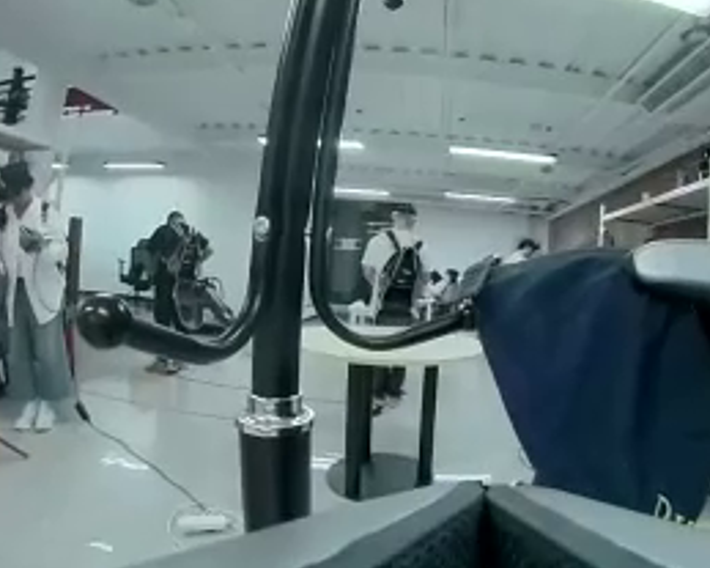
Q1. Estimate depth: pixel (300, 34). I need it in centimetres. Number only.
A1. 25.9

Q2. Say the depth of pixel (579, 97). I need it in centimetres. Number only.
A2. 295.6

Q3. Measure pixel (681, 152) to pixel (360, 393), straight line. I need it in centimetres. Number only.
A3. 367.5

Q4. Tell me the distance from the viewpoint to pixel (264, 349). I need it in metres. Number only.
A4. 0.271

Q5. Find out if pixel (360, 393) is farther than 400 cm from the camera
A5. no

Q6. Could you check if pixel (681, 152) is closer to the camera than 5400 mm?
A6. yes

